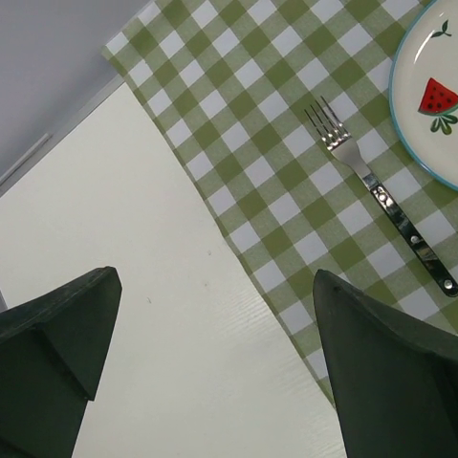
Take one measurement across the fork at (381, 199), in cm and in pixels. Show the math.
Physical span ≈ 22.1 cm
Endpoints: (311, 104), (454, 296)
Span in pixels = √((454 − 311)² + (296 − 104)²) = 239 px
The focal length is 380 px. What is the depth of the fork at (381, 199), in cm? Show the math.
Depth = focal length × physical span ÷ span in pixels = 380 × 22.1 ÷ 239 = 35.1 cm
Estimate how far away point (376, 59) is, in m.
0.356
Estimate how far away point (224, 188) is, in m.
0.402
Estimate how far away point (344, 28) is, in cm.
36.8
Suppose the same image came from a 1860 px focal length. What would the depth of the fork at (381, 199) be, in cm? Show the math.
Depth = focal length × physical span ÷ span in pixels = 1860 × 22.1 ÷ 239 = 172.0 cm
